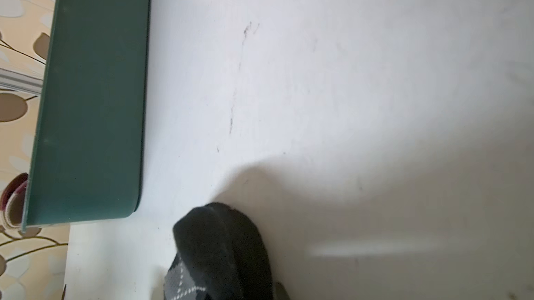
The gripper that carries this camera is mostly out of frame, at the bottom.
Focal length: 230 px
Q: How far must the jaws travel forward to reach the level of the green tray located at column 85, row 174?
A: About 11.3 cm along the axis.
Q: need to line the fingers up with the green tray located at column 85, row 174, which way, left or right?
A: For the green tray located at column 85, row 174, it's left.
